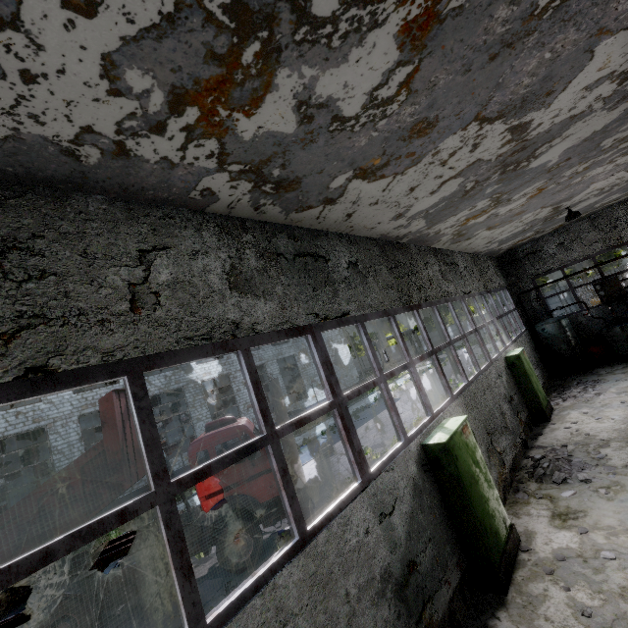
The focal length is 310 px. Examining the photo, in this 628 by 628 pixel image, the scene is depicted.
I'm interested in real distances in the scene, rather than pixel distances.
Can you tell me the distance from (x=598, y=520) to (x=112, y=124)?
9507 mm

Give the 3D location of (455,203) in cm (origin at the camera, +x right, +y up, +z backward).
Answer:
(330, 257, -732)

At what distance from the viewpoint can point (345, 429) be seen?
15.3 ft

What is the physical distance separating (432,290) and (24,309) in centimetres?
871

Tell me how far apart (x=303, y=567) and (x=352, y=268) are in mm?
4850

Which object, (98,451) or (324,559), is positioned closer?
(324,559)

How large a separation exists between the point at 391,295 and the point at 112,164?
18.5 feet

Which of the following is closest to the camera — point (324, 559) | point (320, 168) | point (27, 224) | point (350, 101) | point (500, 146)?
point (27, 224)

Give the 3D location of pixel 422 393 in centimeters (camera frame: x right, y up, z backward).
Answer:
(229, -169, -664)

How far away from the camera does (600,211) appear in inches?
592

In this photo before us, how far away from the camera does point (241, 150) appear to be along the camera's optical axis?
11.3 ft

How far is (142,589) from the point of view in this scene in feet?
25.8

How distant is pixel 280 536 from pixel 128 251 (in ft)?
32.4

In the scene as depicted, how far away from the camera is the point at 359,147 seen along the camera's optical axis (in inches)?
161

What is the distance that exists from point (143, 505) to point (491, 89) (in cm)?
585

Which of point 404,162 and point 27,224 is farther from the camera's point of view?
point 404,162

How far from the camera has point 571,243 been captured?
15828 mm

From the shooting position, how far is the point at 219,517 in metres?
9.04

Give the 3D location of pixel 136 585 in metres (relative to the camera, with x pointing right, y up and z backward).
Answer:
(-4.43, -6.79, -7.86)

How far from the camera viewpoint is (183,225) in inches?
155

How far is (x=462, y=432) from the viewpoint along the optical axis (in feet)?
20.1

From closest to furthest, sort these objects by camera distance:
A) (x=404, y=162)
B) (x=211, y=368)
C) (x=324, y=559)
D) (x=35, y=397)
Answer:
(x=35, y=397)
(x=324, y=559)
(x=404, y=162)
(x=211, y=368)

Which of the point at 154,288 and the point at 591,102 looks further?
the point at 591,102
